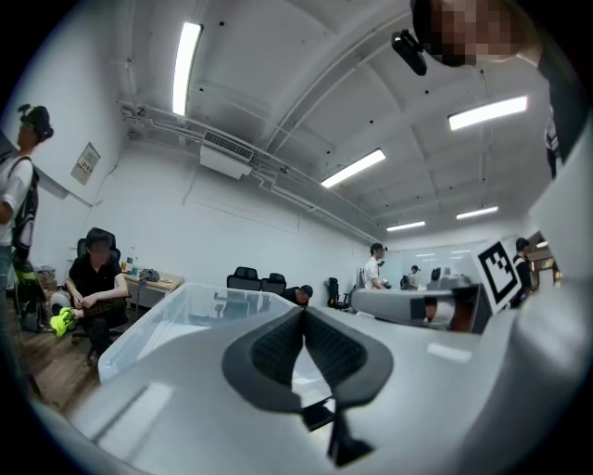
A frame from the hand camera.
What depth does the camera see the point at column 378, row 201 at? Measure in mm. 4199
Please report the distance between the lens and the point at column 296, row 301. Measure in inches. 67.8
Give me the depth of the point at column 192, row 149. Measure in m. 2.156
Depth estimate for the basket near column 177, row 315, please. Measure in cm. 30.3
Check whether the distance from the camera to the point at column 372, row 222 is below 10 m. yes
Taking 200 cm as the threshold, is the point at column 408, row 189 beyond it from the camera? yes
